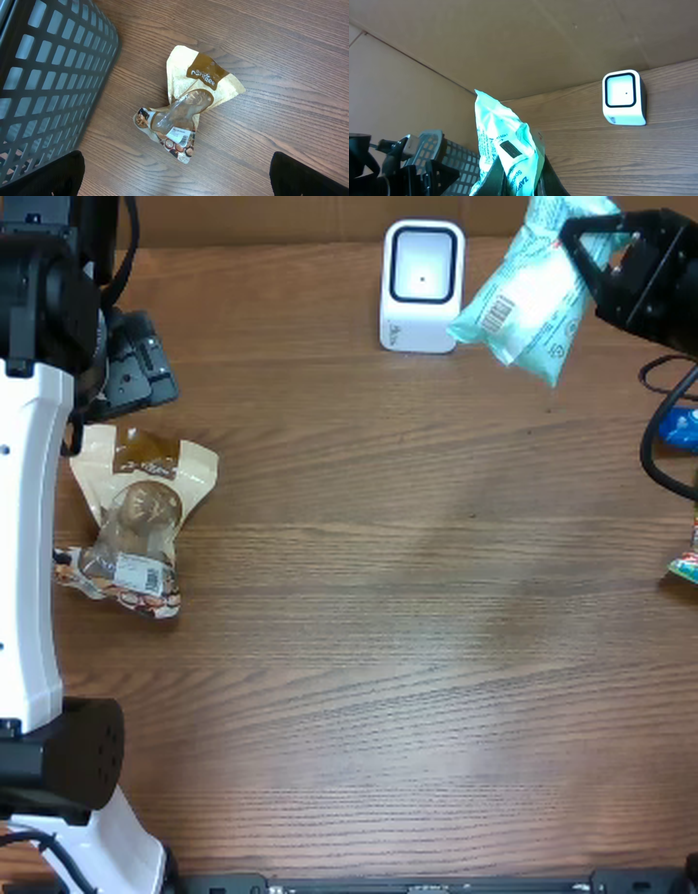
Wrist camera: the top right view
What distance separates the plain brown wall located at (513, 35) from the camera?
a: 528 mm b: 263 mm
a
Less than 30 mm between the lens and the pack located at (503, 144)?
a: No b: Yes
a
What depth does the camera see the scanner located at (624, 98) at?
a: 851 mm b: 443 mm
b
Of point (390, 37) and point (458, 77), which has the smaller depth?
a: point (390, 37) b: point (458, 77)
a
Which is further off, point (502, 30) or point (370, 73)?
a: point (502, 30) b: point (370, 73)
b
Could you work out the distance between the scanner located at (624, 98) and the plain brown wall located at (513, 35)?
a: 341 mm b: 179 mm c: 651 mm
a
